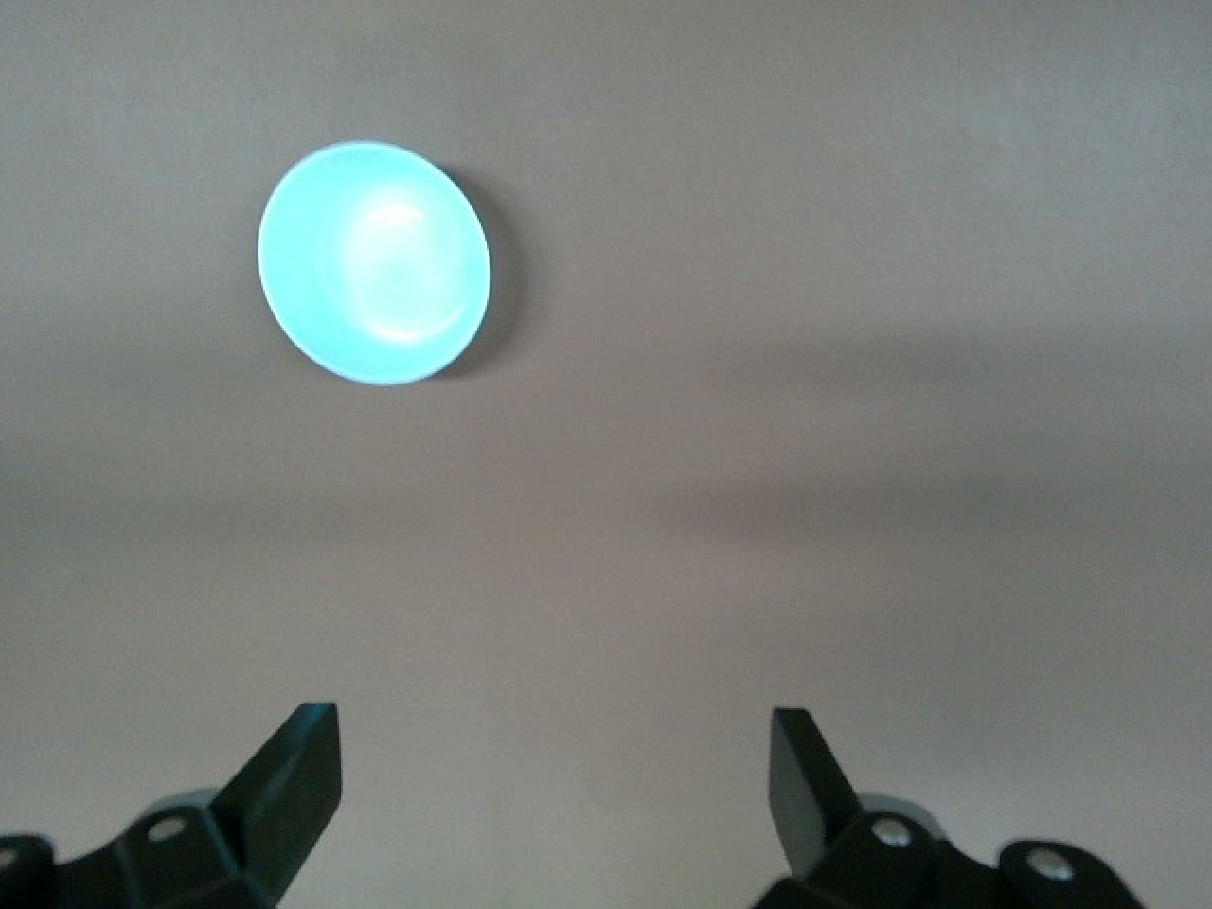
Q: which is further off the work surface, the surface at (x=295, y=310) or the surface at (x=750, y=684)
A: the surface at (x=295, y=310)
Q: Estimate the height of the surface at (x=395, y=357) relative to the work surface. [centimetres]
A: approximately 2.0cm
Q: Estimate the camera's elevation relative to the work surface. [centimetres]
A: approximately 42.6cm
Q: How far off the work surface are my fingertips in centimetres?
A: approximately 28.9cm
